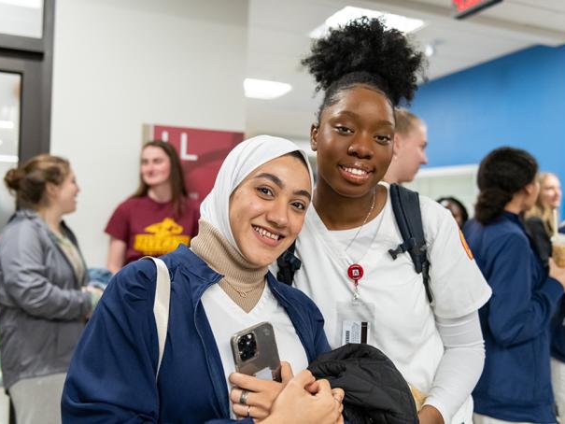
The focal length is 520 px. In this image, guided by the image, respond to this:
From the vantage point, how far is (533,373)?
7.14ft

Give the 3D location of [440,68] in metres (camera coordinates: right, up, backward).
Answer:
(1.93, 1.75, -6.37)

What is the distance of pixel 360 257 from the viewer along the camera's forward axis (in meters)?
1.45

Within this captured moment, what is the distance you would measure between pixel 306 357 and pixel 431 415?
15.7 inches

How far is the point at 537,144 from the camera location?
17.9 ft

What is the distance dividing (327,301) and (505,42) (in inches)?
197

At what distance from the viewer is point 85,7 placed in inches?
135

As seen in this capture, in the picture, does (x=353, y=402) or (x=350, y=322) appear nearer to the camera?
(x=353, y=402)

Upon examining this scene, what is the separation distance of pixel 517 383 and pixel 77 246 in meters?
2.29

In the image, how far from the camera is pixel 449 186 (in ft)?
21.4

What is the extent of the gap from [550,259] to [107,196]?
8.78ft

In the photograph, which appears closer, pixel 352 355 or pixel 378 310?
pixel 352 355

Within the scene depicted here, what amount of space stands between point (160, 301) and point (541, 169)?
529 centimetres

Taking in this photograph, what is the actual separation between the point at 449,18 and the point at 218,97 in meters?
2.29

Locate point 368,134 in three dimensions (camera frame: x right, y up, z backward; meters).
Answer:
(0.23, 0.21, -1.41)

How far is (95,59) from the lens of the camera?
3.48 m

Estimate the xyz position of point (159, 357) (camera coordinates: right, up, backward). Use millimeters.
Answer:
(-234, -276, -997)

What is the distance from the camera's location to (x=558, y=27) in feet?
16.2

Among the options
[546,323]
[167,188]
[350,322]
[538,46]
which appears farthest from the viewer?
[538,46]

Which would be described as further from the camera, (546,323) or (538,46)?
(538,46)

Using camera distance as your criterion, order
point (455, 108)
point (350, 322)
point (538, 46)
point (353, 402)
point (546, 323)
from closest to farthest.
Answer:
point (353, 402) → point (350, 322) → point (546, 323) → point (538, 46) → point (455, 108)

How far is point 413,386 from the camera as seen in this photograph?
140 centimetres

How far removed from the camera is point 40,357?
2.50 metres
